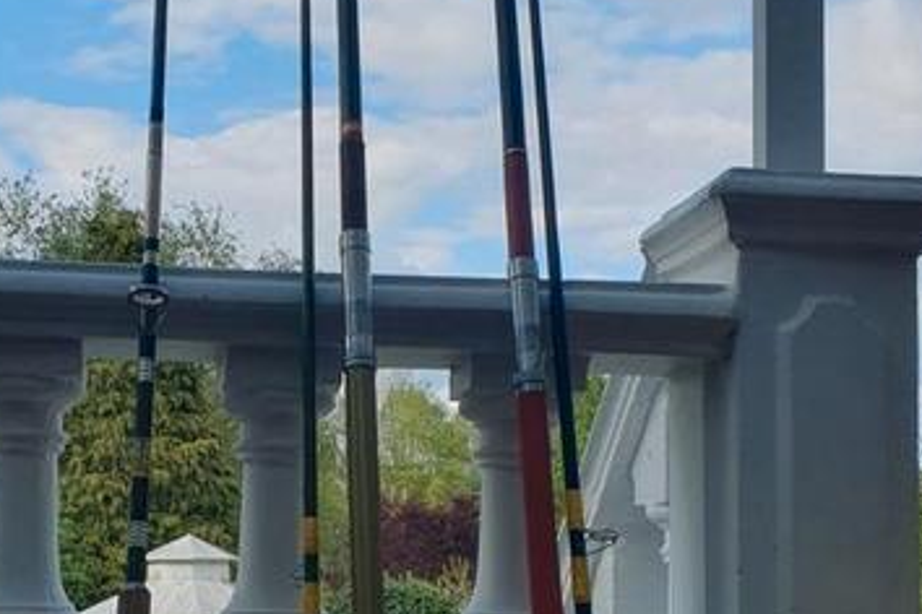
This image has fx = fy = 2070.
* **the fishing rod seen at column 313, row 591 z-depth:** 1.92 m
